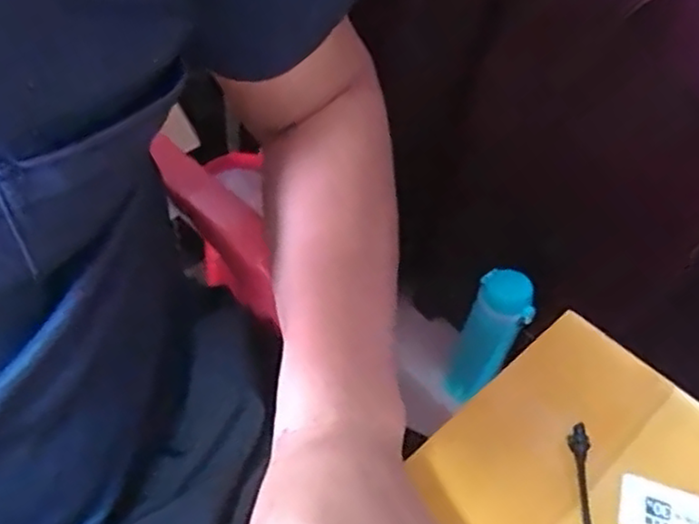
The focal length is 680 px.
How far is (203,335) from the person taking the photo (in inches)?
15.75

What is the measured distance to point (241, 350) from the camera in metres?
0.412

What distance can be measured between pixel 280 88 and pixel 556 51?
45.8 centimetres

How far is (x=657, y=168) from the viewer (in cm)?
70.0

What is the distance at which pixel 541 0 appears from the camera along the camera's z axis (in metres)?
0.698

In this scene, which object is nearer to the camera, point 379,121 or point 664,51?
point 379,121

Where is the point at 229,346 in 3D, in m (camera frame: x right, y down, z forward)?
(-0.073, 0.052, 0.406)

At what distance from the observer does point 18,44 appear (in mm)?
215

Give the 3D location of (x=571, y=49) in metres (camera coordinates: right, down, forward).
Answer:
(0.216, -0.207, 0.713)

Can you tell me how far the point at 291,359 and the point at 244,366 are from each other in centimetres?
8.8

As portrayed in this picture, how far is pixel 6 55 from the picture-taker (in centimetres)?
21.4

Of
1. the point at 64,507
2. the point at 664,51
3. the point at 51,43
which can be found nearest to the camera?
the point at 51,43

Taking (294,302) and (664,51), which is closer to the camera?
(294,302)

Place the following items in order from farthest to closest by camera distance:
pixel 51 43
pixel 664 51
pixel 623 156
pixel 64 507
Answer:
pixel 623 156 > pixel 664 51 > pixel 64 507 > pixel 51 43

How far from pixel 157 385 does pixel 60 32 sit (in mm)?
215

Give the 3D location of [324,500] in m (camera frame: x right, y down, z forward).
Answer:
(-0.010, 0.095, 0.265)

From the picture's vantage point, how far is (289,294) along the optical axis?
0.353m

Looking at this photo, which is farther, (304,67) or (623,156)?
(623,156)

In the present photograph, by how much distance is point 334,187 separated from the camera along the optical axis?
36.5 cm

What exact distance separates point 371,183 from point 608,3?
0.413 m

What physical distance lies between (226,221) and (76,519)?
0.681ft

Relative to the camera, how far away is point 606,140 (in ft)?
2.403

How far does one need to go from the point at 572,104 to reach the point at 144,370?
55.2cm
